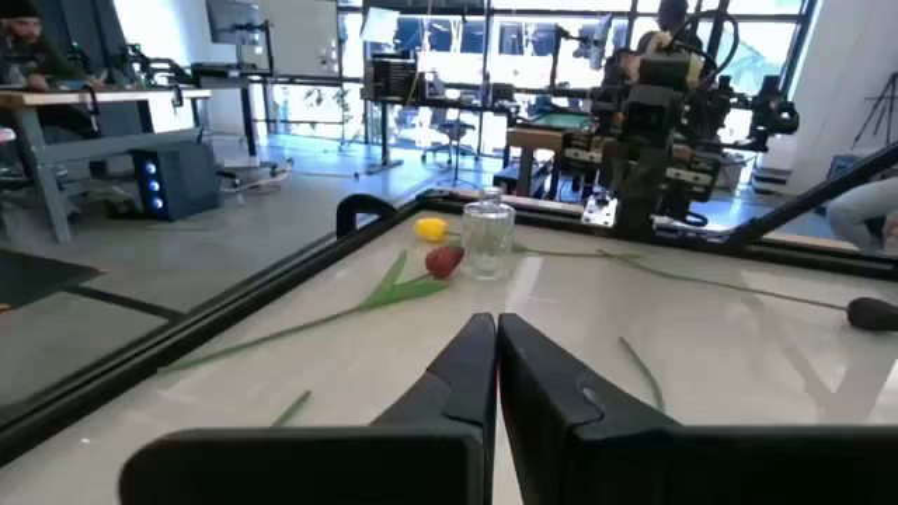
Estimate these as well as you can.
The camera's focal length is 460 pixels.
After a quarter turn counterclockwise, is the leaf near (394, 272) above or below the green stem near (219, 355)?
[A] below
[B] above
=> B
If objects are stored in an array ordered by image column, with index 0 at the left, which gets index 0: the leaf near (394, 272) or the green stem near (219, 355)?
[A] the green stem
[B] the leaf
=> A
